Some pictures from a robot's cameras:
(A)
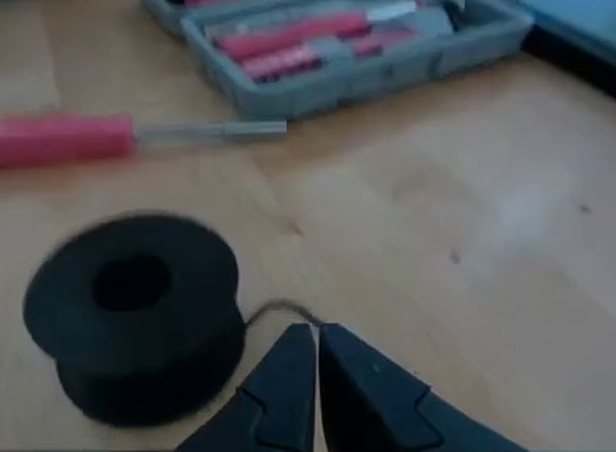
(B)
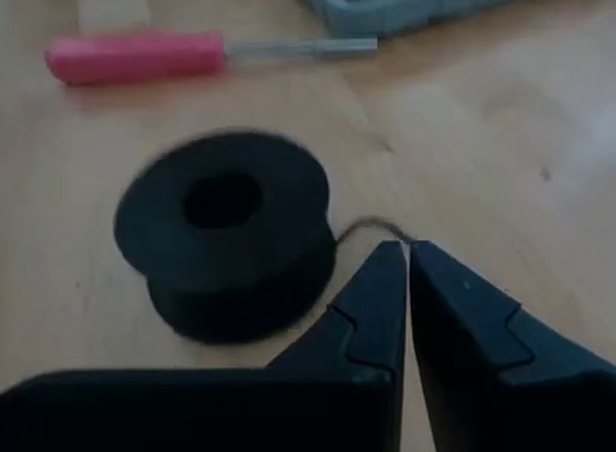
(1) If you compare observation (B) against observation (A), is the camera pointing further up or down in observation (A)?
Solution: up
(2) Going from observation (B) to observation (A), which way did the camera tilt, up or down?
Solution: up
